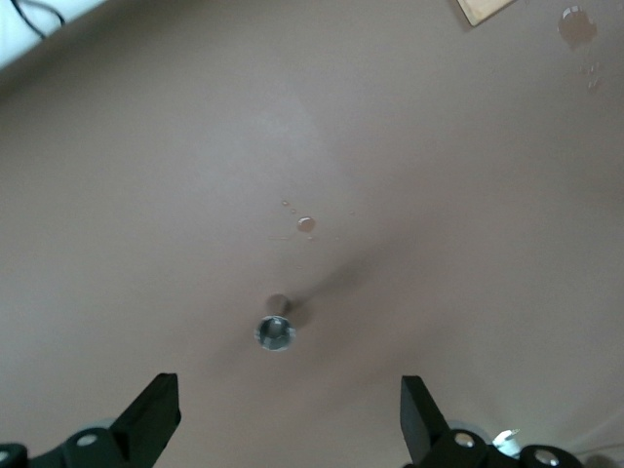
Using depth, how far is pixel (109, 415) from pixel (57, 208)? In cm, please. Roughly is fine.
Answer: It's about 34 cm.
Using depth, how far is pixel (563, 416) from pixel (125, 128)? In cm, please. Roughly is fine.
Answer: It's about 88 cm.
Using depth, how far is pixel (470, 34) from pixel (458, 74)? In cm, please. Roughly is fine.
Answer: It's about 6 cm.
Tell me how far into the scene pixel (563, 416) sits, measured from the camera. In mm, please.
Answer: Looks like 680 mm.
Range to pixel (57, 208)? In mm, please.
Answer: Around 553 mm.
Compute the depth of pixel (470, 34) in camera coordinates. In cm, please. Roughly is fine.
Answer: Roughly 57 cm.
